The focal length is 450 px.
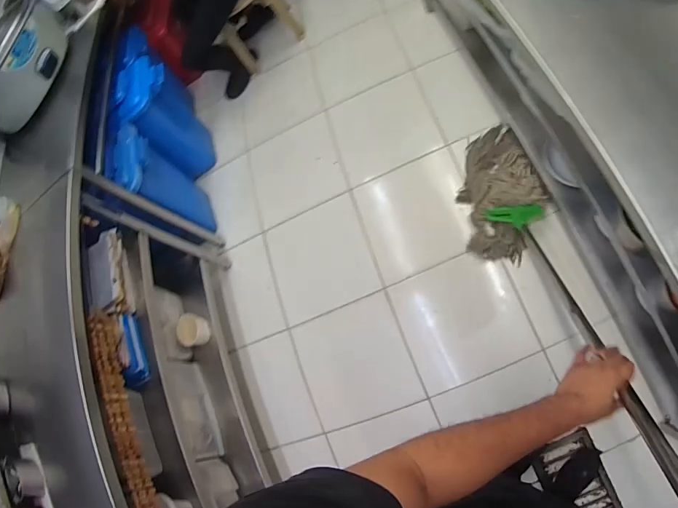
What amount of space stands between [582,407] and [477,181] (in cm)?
109.0

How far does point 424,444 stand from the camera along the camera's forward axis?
44.6 cm

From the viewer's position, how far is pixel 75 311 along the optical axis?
96.2 centimetres

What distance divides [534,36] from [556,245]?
0.843 meters

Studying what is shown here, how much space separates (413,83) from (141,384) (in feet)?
4.824

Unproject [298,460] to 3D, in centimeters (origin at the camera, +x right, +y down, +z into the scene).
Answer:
(-19.0, 75.0, 152.0)

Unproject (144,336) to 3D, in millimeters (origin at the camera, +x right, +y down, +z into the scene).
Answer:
(-602, 255, 1256)

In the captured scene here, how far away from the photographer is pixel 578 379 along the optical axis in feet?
1.768

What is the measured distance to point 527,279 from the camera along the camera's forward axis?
1351 mm

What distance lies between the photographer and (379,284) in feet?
5.082

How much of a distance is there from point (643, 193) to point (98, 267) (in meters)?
1.442

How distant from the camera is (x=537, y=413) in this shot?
1.645 feet

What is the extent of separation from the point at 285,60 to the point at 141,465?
1.774 metres

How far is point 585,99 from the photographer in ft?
1.907

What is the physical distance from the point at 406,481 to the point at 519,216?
3.585 ft

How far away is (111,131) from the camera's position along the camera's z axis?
4.835 feet

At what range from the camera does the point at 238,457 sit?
1.404m

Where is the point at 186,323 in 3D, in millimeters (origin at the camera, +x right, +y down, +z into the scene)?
(-556, 254, 1536)
